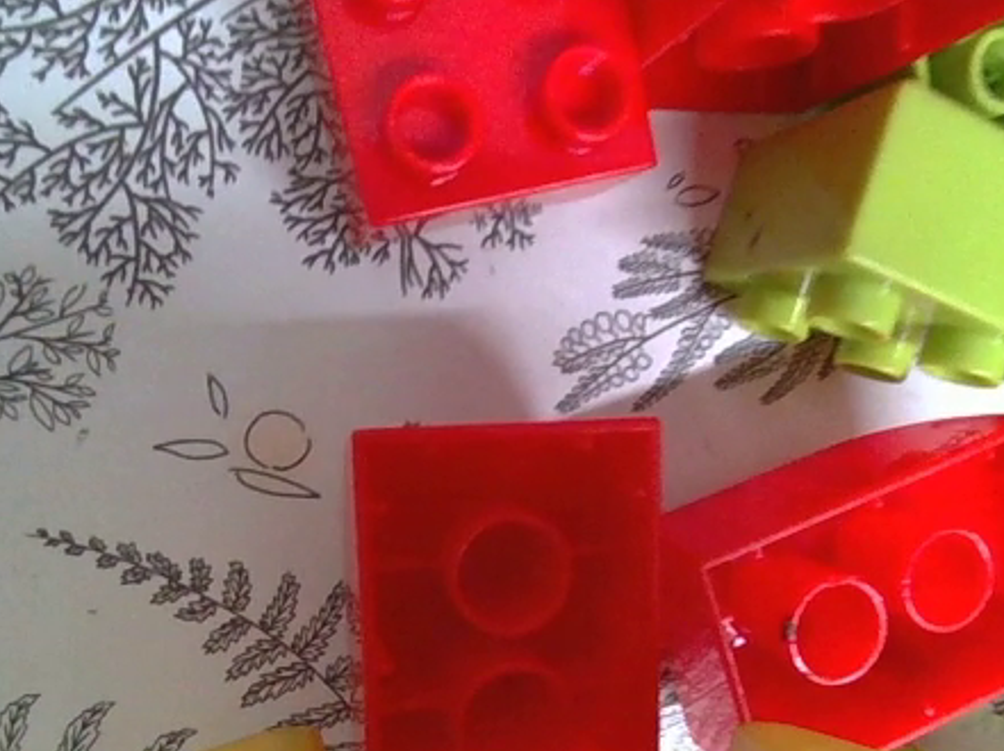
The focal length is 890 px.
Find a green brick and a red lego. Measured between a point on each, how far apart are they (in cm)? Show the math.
Green brick: pixel (893, 224), depth ≈ 8.8 cm
Red lego: pixel (508, 535), depth ≈ 9.0 cm
Gap across the image ≈ 5.0 cm
Depth gap = 9.0 - 8.8 = 0.2 cm
Total distance = √(gap across the image² + depth gap²) = √(5.0² + 0.2²) = 5.0 cm
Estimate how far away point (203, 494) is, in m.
0.10
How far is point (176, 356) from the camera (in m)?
0.10
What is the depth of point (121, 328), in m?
0.10
